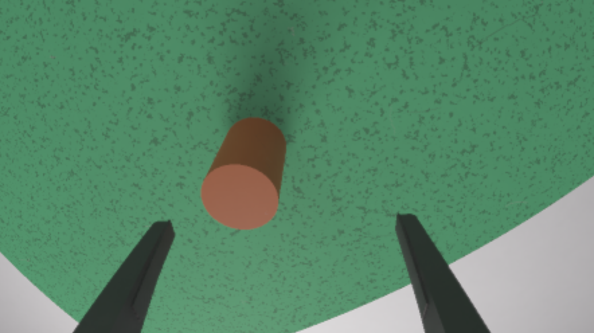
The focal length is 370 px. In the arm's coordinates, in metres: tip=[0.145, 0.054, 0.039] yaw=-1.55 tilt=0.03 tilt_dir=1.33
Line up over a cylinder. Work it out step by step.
Cylinder: pixel (246, 175)
Spot straight below the gripper: (294, 127)
Gap right in the picture ≈ -0.016 m
Gap up in the picture ≈ 0.001 m
Picture right, in the arm's axes = (cos(yaw), sin(yaw)) = (cos(-1.55), sin(-1.55)) = (0.021, -1.000)
Picture up, in the arm's axes = (-sin(yaw), cos(yaw)) = (1.000, 0.021)
Move = gap right × picture right + gap up × picture up = -0.016 × (0.021, -1.000) + 0.001 × (1.000, 0.021) = (0.001, 0.016) m
Target = tip + move = (0.145, 0.054) + (0.001, 0.016) = (0.146, 0.070) m
Distance to move = √(0.001² + 0.016²) = 0.016 m
Lined up already (within 0.02 m)? 0.016 < 0.02, so yes
